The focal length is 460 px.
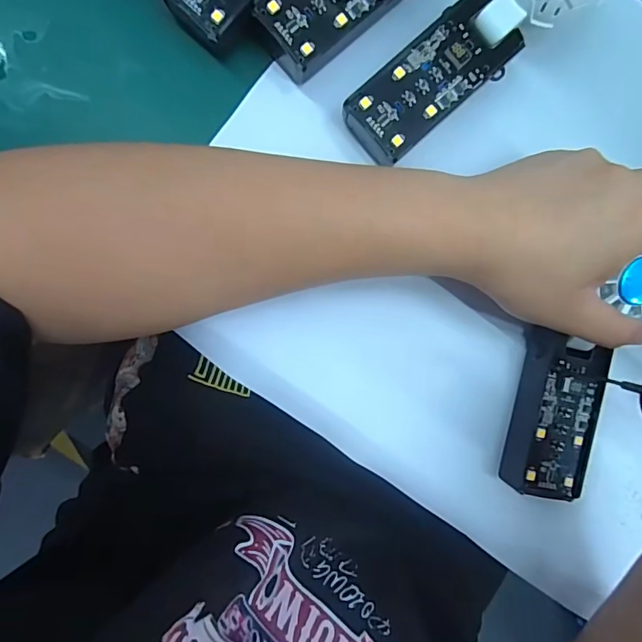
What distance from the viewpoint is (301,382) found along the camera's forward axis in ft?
0.973

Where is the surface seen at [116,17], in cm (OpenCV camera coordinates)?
(-11.9, -17.8, 26.7)

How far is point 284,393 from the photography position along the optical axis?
29.5 cm

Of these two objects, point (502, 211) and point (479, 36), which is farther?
point (479, 36)

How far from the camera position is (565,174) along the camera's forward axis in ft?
0.746

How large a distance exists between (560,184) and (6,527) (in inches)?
28.22

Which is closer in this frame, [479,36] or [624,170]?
[624,170]

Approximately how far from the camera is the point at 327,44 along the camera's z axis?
252mm

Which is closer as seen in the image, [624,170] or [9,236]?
[9,236]

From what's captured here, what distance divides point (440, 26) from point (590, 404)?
23.9 centimetres

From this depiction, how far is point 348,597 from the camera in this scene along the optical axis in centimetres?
32.6

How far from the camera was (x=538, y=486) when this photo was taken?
271 millimetres

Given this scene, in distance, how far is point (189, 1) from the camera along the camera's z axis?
24.4 centimetres

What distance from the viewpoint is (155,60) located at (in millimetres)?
270

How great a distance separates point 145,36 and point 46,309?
0.174m

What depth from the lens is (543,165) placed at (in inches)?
9.38

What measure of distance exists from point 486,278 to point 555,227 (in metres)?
0.040

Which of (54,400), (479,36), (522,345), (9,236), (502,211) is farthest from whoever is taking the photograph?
(54,400)

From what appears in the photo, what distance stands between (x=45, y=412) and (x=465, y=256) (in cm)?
62.8

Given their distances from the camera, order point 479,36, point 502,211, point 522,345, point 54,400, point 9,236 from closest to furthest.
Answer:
point 9,236 < point 502,211 < point 479,36 < point 522,345 < point 54,400

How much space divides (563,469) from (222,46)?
0.323 m

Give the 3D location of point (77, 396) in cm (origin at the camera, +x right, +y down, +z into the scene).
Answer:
(-34.1, 10.5, 67.5)
